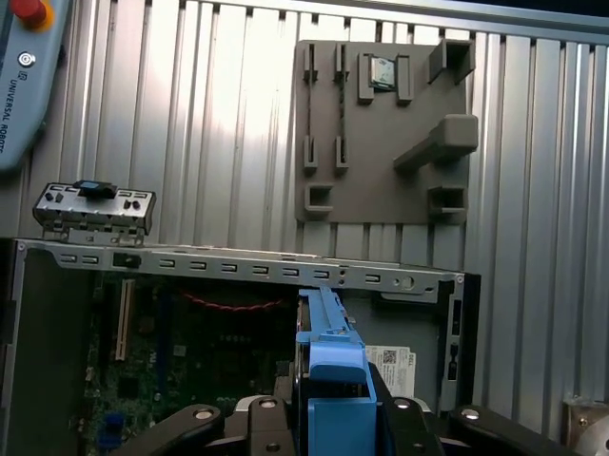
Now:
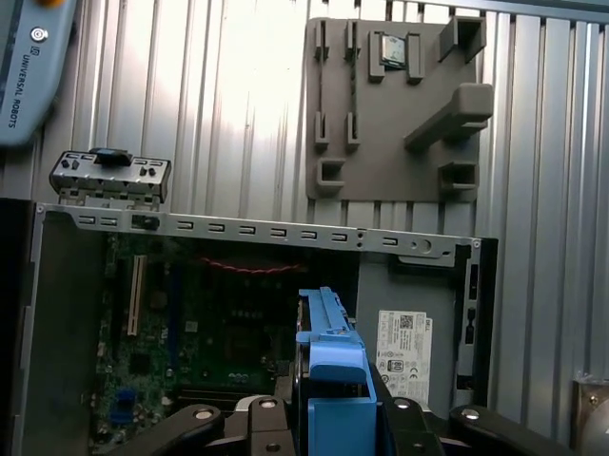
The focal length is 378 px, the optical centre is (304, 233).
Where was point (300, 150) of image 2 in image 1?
[289, 172]
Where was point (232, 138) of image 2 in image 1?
[221, 161]
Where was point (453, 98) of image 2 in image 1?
[439, 126]
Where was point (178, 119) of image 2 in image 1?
[167, 142]
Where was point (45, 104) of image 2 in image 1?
[32, 130]
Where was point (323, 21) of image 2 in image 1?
[311, 44]
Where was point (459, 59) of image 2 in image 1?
[448, 80]
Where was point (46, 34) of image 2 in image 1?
[33, 59]
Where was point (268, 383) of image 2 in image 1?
hidden
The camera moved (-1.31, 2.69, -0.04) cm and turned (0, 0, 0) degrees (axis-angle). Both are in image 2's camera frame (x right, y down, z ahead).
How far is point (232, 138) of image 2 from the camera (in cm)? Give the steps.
Match in image 1: (221, 161)
Lens distortion: small
Corrected for the turn = (221, 161) rotated by (0, 0, 0) degrees = (221, 161)
Disparity in y = 161 - 138 = 23 px
Pixels from centre = 161 - 233 = -72 px
Depth = (focal length · move down - pixels from centre · move ahead) / disparity = (378 · 2.69 - (-72) · (-0.04)) / 23 = (1016.82 - 2.88) / 23 = 1013.94 / 23 = 44.1 cm
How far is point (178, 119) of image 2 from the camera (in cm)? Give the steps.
Match in image 1: (167, 142)
Lens distortion: small
Corrected for the turn = (167, 142) rotated by (0, 0, 0) degrees = (167, 142)
Disparity in y = 142 - 119 = 23 px
Pixels from centre = 142 - 233 = -91 px
Depth = (focal length · move down - pixels from centre · move ahead) / disparity = (378 · 2.69 - (-91) · (-0.04)) / 23 = (1016.82 - 3.64) / 23 = 1013.18 / 23 = 44.1 cm
